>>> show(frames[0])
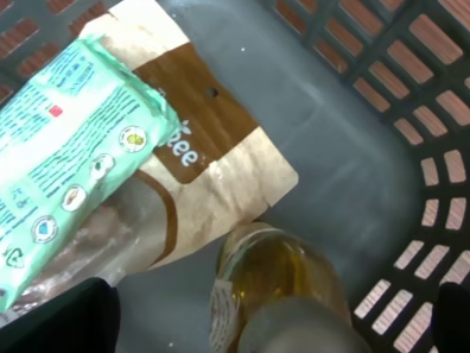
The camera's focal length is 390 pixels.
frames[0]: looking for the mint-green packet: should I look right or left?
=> left
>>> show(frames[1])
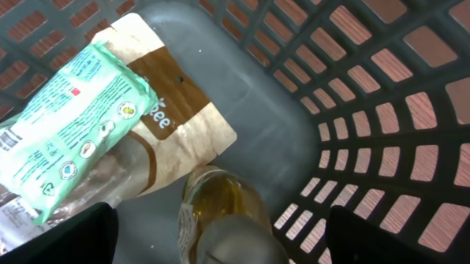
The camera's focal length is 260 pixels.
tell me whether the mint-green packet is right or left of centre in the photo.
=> left
